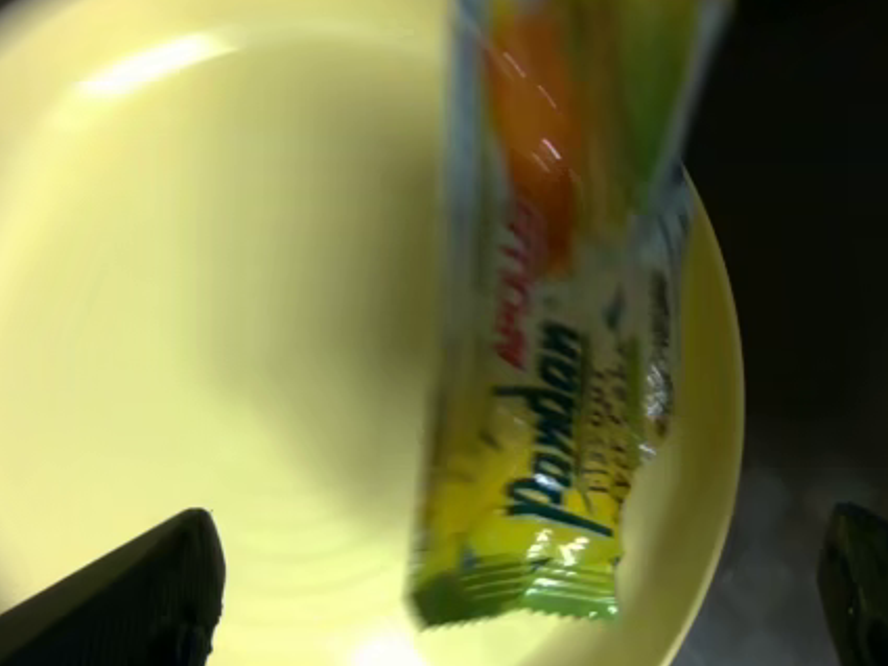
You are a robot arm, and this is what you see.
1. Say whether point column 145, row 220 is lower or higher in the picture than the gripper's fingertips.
higher
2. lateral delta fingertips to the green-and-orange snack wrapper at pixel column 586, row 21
right by 1.3 centimeters
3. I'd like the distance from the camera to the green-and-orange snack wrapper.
11.7 centimeters
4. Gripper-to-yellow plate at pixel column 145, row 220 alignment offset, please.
left by 8.4 centimeters / up by 2.8 centimeters
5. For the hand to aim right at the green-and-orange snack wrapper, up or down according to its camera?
up
